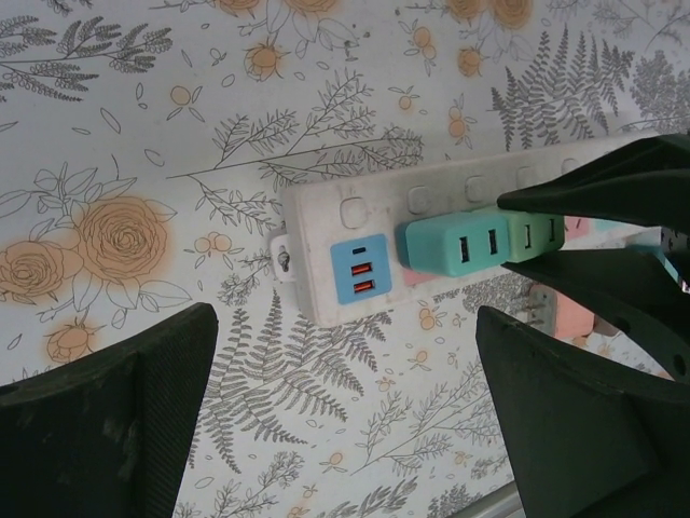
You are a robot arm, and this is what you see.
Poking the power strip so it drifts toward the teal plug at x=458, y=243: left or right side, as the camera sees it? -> Left
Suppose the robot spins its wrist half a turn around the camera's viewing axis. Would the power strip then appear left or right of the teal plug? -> Right
